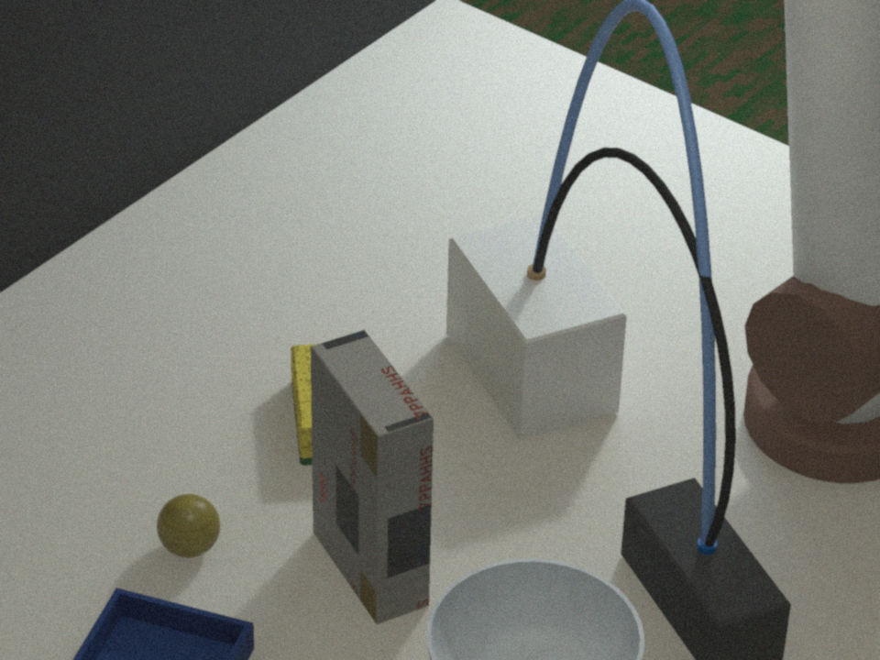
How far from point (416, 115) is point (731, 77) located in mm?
1424

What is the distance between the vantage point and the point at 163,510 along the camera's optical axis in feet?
5.870

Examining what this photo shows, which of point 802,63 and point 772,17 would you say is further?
point 772,17

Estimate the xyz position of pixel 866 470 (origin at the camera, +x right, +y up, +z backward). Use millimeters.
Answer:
(297, -98, -1864)

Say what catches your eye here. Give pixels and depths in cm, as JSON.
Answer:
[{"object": "box", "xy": [371, 475], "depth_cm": 168.5}]

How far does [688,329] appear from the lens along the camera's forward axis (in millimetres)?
2003

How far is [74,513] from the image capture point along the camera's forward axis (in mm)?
1836

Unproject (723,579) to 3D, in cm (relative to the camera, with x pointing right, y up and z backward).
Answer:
(18.2, -16.0, -172.0)

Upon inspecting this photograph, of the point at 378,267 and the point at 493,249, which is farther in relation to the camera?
the point at 378,267

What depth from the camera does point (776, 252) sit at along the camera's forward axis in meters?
2.078

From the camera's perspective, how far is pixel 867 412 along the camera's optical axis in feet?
6.127

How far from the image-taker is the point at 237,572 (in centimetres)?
179.5

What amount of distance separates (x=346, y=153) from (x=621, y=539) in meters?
0.502

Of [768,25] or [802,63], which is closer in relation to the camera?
[802,63]

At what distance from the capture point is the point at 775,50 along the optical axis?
11.869 ft

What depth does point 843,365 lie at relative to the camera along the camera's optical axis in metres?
1.806

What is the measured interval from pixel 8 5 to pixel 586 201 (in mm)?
497

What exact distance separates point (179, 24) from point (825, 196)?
1.837 ft
